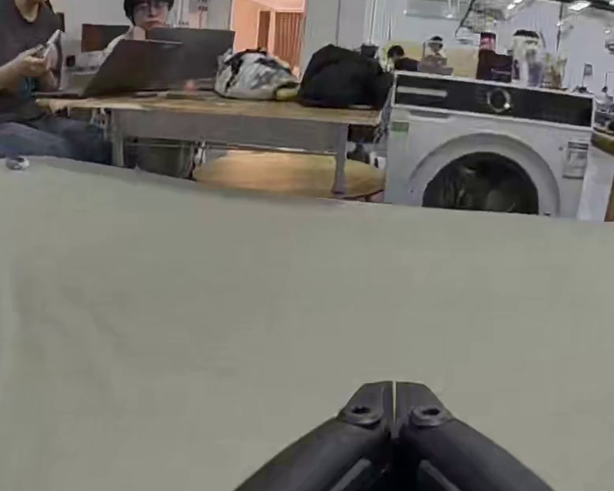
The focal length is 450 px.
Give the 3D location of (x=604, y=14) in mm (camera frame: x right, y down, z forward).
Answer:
(5071, -3967, 5897)

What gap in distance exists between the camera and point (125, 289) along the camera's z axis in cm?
52.8

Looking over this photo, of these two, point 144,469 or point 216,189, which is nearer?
point 144,469

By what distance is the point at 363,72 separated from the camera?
1.126 m

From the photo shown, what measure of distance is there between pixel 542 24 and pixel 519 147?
7.276m

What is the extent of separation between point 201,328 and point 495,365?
0.972 ft

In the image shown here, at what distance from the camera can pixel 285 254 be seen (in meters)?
0.660

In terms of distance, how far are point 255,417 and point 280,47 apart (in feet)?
21.882

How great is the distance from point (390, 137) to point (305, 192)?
14.15 inches

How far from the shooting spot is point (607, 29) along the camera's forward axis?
5961mm

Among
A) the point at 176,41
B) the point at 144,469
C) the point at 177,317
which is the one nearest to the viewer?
the point at 144,469

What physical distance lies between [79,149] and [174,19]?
186.14 inches

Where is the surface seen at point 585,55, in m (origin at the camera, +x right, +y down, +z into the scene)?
(4.685, -3.202, 6.191)

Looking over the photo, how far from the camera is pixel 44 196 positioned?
33.02 inches

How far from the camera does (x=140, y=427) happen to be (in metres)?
0.324

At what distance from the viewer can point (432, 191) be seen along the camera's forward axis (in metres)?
1.253

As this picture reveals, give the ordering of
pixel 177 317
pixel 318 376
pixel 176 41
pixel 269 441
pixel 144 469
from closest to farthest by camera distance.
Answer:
pixel 144 469 < pixel 269 441 < pixel 318 376 < pixel 177 317 < pixel 176 41

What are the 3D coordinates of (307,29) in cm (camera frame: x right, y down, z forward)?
(-7.1, -290.7, 567.1)

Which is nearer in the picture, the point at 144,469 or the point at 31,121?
the point at 144,469

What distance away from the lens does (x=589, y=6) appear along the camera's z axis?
19.583ft

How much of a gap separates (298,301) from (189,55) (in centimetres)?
115.9

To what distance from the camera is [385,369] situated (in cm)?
40.6

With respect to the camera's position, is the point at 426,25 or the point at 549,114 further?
the point at 426,25
